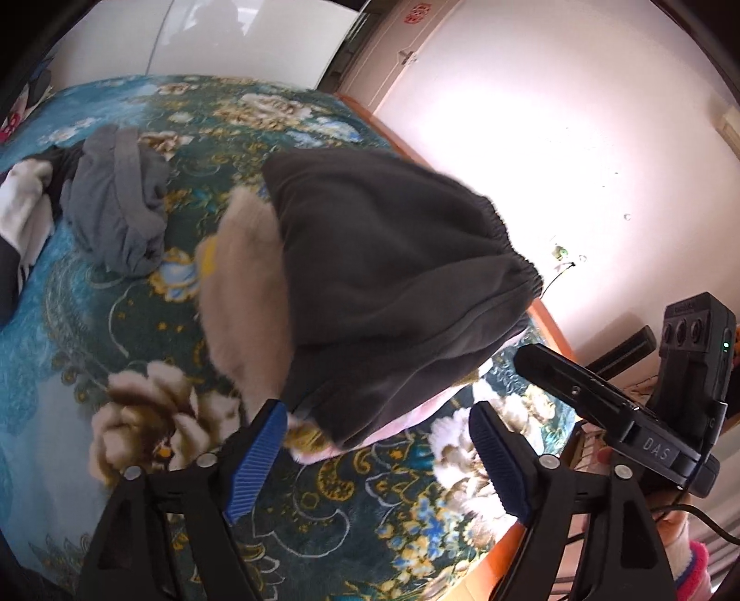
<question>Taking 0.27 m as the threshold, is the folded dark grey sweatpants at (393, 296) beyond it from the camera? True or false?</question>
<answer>False</answer>
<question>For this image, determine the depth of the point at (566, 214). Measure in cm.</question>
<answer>135.7 cm</answer>
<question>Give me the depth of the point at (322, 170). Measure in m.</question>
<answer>0.159 m</answer>
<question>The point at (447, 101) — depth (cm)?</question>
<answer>173.4 cm</answer>
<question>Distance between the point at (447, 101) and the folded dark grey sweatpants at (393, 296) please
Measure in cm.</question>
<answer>248.6 cm</answer>
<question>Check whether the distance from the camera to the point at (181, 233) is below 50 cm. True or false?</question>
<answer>True</answer>
